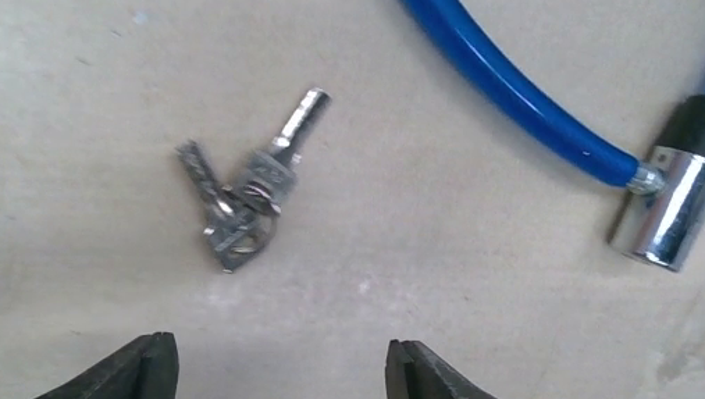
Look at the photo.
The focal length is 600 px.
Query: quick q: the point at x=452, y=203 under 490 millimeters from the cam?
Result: Yep
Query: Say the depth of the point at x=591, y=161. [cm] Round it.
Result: 21 centimeters
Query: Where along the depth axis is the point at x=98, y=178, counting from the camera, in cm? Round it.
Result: 17 centimeters
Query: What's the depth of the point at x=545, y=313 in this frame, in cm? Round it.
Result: 23 centimeters
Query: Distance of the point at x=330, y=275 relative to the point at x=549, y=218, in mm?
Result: 85 millimeters
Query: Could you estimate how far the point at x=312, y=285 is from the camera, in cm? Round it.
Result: 20 centimeters
